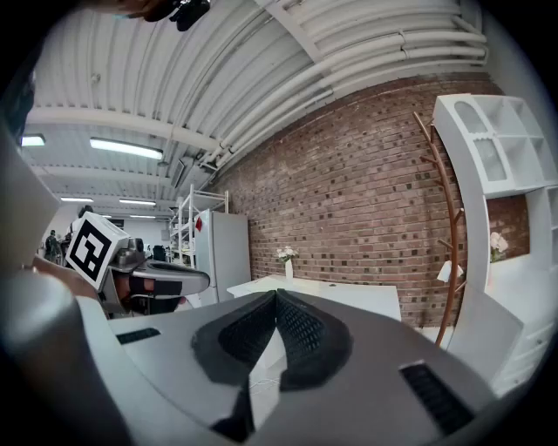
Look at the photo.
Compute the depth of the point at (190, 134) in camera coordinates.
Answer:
Looks like 1.55 m.
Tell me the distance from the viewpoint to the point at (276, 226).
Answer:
Depth: 1.47 m.
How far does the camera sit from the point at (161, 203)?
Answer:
3.84 m, roughly.
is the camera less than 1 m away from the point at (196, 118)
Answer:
No.
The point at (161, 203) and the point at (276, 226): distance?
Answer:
The distance is about 4.92 m.
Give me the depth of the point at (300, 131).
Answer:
It's roughly 1.30 m from the lens.
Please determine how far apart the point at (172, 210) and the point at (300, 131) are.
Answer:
They're about 4.20 m apart.
